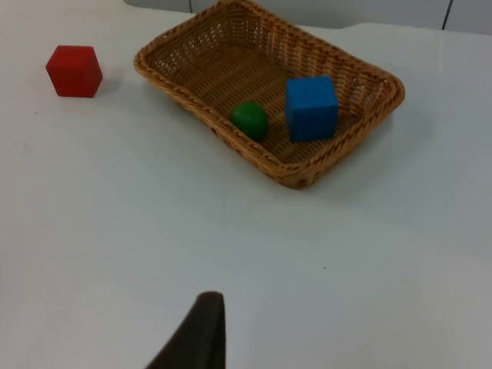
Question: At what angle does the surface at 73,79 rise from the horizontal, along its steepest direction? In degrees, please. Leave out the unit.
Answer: 90

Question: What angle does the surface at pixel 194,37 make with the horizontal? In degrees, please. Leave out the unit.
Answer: 76

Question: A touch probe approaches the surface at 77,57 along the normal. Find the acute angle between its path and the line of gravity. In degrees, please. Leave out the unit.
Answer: 0

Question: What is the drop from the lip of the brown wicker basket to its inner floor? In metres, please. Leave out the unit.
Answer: 0.052

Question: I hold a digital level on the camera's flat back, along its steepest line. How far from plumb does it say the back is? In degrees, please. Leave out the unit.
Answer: 49

